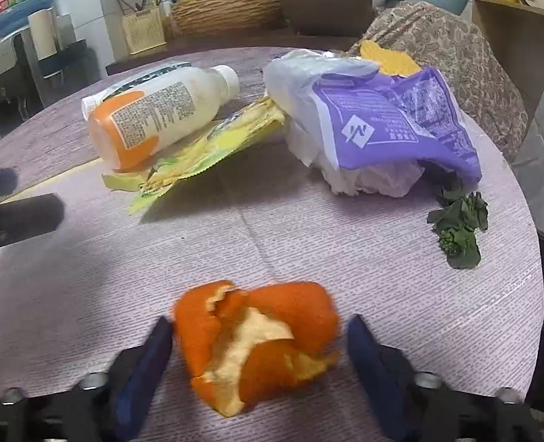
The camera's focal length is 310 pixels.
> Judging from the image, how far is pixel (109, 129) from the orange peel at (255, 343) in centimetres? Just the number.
18.5
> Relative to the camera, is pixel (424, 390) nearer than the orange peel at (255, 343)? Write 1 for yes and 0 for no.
1
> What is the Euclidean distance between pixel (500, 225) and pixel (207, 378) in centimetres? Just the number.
19.0
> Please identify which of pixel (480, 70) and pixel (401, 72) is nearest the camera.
pixel (401, 72)
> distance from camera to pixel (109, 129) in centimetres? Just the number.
19.3
